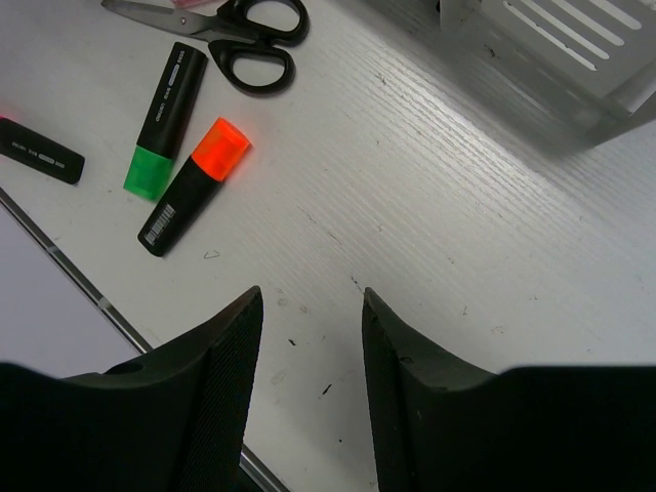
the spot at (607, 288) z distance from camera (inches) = 8.5
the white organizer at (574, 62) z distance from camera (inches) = 7.0
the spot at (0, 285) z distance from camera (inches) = 13.1
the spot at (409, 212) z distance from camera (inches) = 9.5
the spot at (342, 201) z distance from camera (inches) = 9.9
